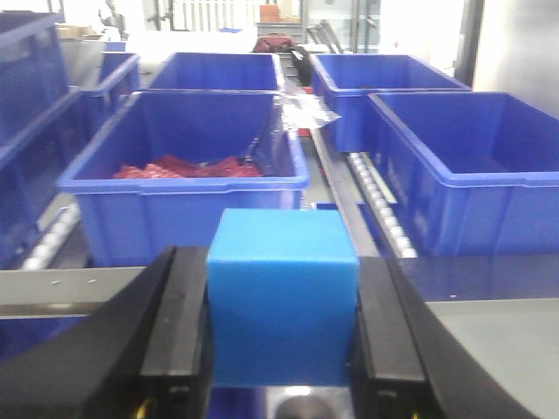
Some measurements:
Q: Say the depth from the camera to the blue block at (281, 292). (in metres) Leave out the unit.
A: 0.097
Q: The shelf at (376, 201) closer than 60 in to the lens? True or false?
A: True.
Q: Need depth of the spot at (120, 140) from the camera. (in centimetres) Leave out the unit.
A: 85.4
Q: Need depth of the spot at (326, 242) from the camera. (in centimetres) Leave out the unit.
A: 10.1
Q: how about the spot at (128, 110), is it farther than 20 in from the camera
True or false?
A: True.
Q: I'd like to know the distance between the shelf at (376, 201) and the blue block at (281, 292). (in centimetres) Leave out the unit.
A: 83.9
